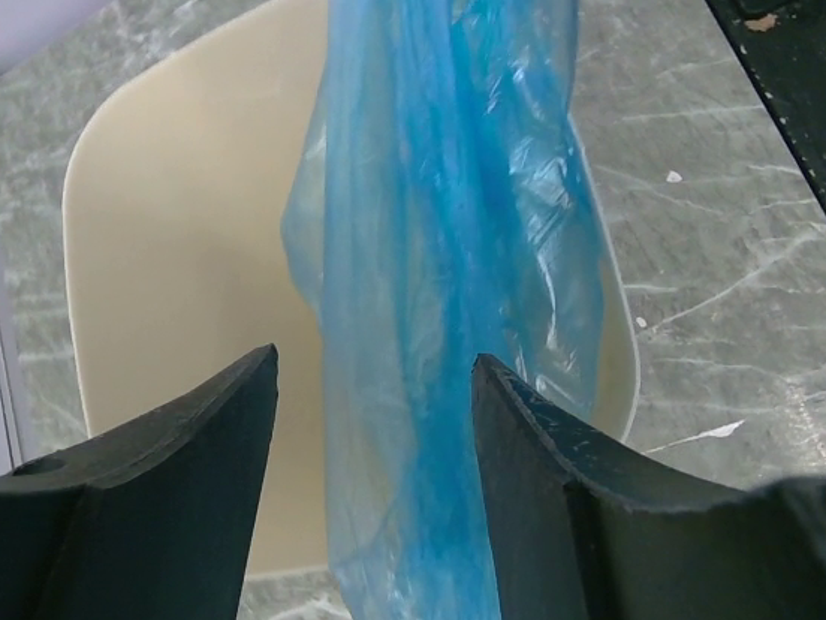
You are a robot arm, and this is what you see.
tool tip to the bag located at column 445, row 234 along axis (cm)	5.0
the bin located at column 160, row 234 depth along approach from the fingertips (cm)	11.8
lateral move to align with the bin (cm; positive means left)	10.9
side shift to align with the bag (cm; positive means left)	-2.0
